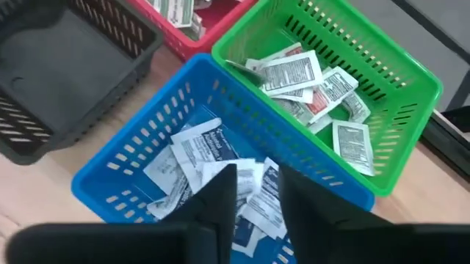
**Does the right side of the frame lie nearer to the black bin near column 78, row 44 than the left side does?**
no

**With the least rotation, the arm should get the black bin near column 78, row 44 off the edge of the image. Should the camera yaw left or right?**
right

